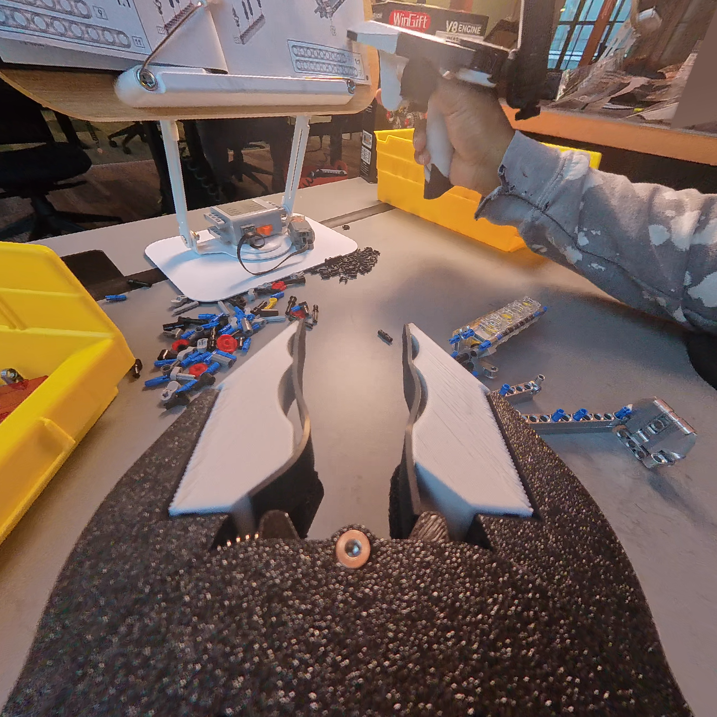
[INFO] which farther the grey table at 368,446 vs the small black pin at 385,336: the small black pin
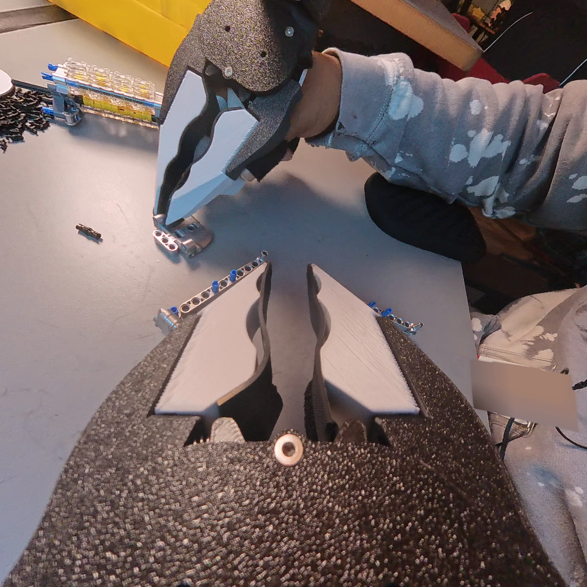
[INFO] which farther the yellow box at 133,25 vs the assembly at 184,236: the yellow box
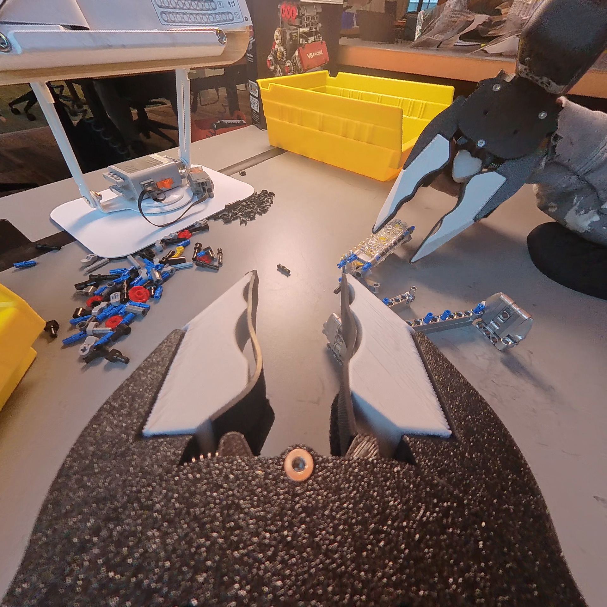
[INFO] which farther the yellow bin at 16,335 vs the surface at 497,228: the surface at 497,228
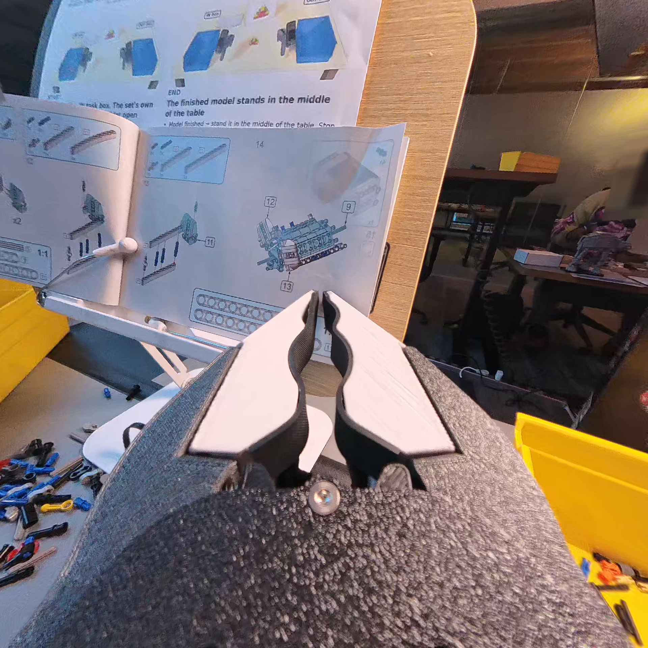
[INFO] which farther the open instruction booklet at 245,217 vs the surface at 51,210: the surface at 51,210
